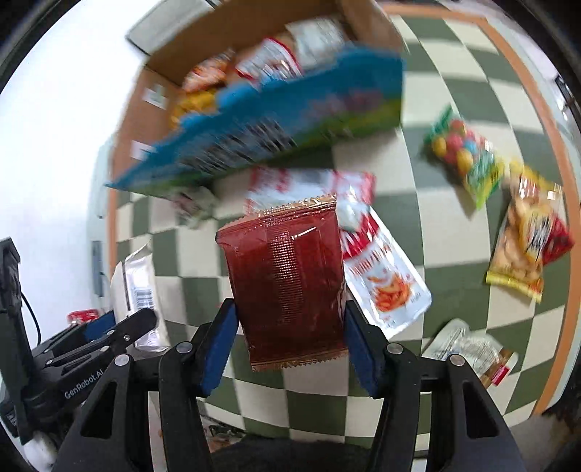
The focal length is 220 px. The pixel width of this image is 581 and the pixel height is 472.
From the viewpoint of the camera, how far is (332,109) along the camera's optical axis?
0.148 m

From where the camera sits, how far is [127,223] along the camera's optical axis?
35.0 centimetres

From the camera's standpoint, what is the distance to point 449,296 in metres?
0.167

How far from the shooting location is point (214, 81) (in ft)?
0.745

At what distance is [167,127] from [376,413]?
0.479 m

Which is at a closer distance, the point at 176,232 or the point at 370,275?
the point at 370,275

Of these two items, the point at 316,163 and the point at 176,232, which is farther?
the point at 176,232

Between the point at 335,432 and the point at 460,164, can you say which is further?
the point at 335,432

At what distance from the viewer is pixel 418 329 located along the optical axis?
7.00 inches

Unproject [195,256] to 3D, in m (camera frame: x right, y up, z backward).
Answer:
(-0.122, -0.013, -0.276)

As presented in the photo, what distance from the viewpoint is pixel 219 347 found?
0.269 feet

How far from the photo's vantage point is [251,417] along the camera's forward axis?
0.810 ft

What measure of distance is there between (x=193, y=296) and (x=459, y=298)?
1.026 feet

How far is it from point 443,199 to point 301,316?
17.2 centimetres

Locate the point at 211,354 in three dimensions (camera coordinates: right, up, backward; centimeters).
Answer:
(-2.9, -4.0, -7.3)

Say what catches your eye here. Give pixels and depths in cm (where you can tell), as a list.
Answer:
- dark red snack pack (290, 279): 10.5 cm
- blue bag (268, 123): 15.8 cm
- white pack (134, 275)
- clear packet (468, 348)
- box (247, 25)
- candy bag (464, 155): 14.4 cm

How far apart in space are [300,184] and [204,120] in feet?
0.375

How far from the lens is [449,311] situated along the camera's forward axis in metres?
0.166
